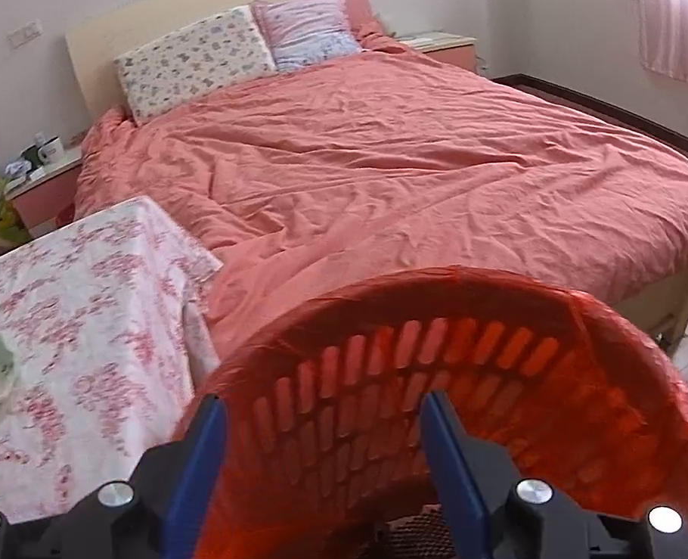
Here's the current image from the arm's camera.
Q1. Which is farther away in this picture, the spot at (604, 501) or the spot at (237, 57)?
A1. That's the spot at (237, 57).

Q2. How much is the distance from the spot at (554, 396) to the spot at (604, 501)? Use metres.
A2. It's about 0.08 meters.

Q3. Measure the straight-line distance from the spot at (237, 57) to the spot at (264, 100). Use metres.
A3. Roughly 0.40 meters in a straight line.

